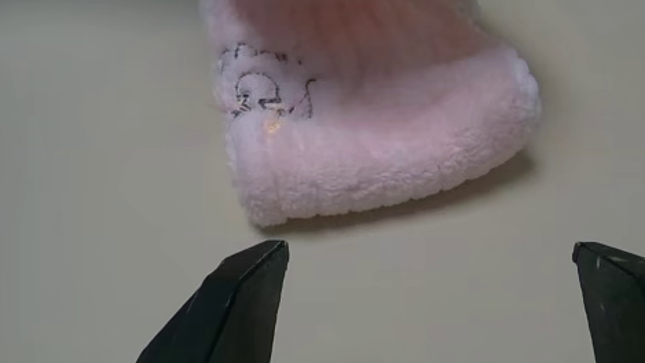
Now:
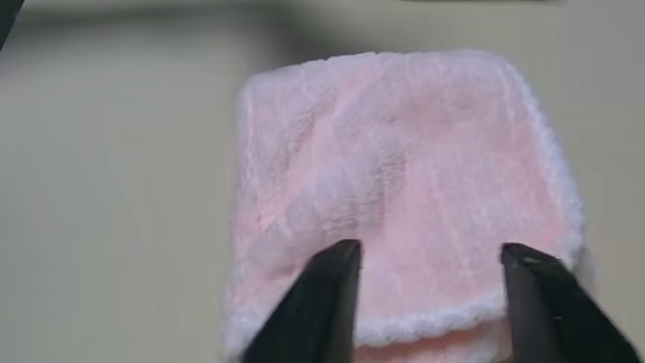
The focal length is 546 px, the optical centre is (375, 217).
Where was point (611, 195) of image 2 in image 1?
[559, 56]
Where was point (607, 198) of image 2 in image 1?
[556, 58]
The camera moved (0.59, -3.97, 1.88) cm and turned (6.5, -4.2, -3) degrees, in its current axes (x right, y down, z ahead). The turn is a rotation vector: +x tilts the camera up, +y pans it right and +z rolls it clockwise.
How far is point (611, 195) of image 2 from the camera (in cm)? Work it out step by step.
Same point in image 1: (559, 56)
Lens distortion: small
Without the rotation = (559, 56) rotated by (-6.5, 4.2, 3) degrees = (606, 129)
Shift in y = 129 - 195 = -66 px
Pixels from centre = 129 - 217 = -88 px
Depth = (focal length * move down - pixels from centre * move ahead) / shift = (546 * (-3.97) - (-88) * 1.88) / (-66) = (-2167.62 - (-165.44)) / (-66) = -2002.18 / (-66) = 30.3 cm
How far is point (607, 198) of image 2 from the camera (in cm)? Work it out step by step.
Same point in image 1: (556, 58)
Lens distortion: small
Without the rotation = (556, 58) rotated by (-6.5, 4.2, 3) degrees = (603, 131)
Shift in y = 131 - 198 = -67 px
Pixels from centre = 131 - 217 = -86 px
Depth = (focal length * move down - pixels from centre * move ahead) / shift = (546 * (-3.97) - (-86) * 1.88) / (-67) = (-2167.62 - (-161.68)) / (-67) = -2005.94 / (-67) = 29.9 cm
